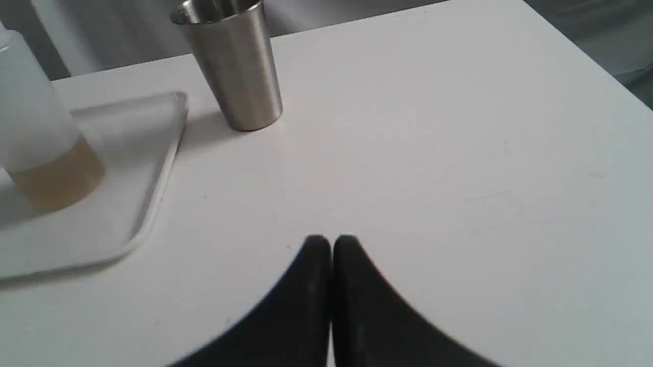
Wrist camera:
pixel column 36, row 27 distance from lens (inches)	30.1
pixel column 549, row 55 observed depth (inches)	18.5
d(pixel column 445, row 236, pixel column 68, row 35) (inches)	30.5
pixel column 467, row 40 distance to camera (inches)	20.9
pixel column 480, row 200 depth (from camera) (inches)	13.0
